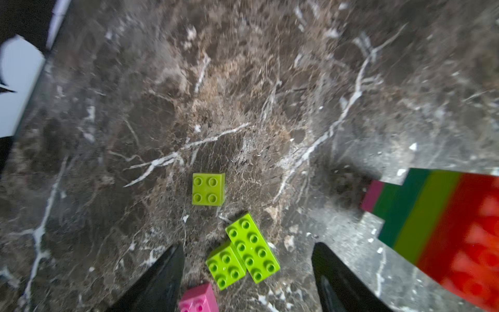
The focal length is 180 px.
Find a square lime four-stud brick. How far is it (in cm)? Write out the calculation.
Pixel: (225, 265)
Endpoints: (211, 274), (237, 258)
Span in pixels = √((237 − 211)² + (274 − 258)²) = 31 px
Real span ≈ 3.0 cm
Distance = focal length × real span / span in pixels = 180 × 3.0 / 31 = 17.4 cm
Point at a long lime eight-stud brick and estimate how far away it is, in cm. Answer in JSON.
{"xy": [251, 246], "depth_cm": 18.9}
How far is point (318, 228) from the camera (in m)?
0.19
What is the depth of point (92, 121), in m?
0.22
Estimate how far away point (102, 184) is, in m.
0.22
